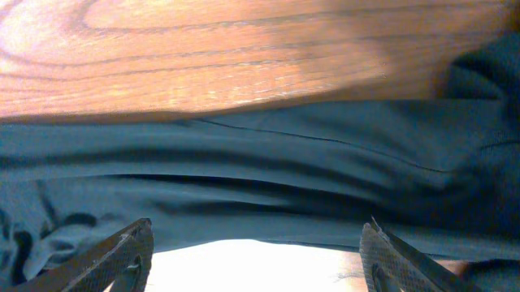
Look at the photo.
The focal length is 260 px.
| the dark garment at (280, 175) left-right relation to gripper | right |
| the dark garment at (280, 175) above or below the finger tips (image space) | above |
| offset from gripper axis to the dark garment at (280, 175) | right 16 millimeters, down 30 millimeters |
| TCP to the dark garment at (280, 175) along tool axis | 95 millimeters |
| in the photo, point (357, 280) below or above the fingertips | below |
